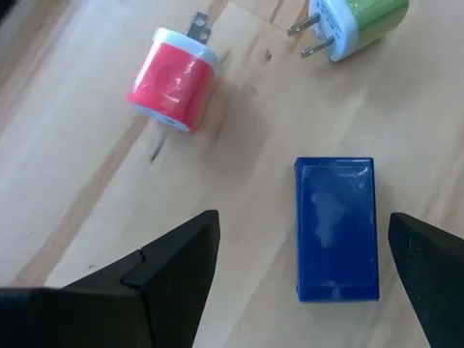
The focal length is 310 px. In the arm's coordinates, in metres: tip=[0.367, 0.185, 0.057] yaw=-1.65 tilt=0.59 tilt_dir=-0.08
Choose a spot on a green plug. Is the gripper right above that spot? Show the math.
Green plug: pixel (369, 19)
Spot straight below the gripper: (301, 234)
Gap right in the image ≈ 0.031 m
Gap up in the image ≈ 0.089 m
Image right, in the arm's axes = (cos(yaw), sin(yaw)) = (cos(-1.65), sin(-1.65)) = (-0.079, -0.997)
Image up, in the arm's axes = (-sin(yaw), cos(yaw)) = (0.997, -0.079)
Move = gap right × image right + gap up × image up = 0.031 × (-0.079, -0.997) + 0.089 × (0.997, -0.079) = (0.086, -0.038) m
New position = tip + move = (0.367, 0.185) + (0.086, -0.038) = (0.453, 0.147) m
Distance to move = √(0.086² + (-0.038)²) = 0.094 m
Lined up (within 0.02 m)? 0.094 ≥ 0.02, so no
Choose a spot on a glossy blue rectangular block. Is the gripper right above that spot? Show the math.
Glossy blue rectangular block: pixel (337, 229)
Spot straight below the gripper: (301, 234)
Gap right in the image ≈ 0.015 m
Gap up in the image ≈ 0.001 m
Image right, in the arm's axes = (cos(yaw), sin(yaw)) = (cos(-1.65), sin(-1.65)) = (-0.079, -0.997)
Image up, in the arm's axes = (-sin(yaw), cos(yaw)) = (0.997, -0.079)
Move = gap right × image right + gap up × image up = 0.015 × (-0.079, -0.997) + 0.001 × (0.997, -0.079) = (0.000, -0.015) m
New position = tip + move = (0.367, 0.185) + (0.000, -0.015) = (0.367, 0.170) m
Distance to move = √(0.000² + (-0.015)²) = 0.015 m
Lined up (within 0.02 m)? 0.015 < 0.02, so yes
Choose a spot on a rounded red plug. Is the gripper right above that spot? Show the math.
Rounded red plug: pixel (171, 78)
Spot straight below the gripper: (301, 234)
Gap right in the image ≈ -0.052 m
Gap up in the image ≈ 0.060 m
Image right, in the arm's axes = (cos(yaw), sin(yaw)) = (cos(-1.65), sin(-1.65)) = (-0.079, -0.997)
Image up, in the arm's axes = (-sin(yaw), cos(yaw)) = (0.997, -0.079)
Move = gap right × image right + gap up × image up = -0.052 × (-0.079, -0.997) + 0.060 × (0.997, -0.079) = (0.064, 0.047) m
New position = tip + move = (0.367, 0.185) + (0.064, 0.047) = (0.431, 0.232) m
Distance to move = √(0.064² + 0.047²) = 0.079 m
Lined up (within 0.02 m)? 0.079 ≥ 0.02, so no
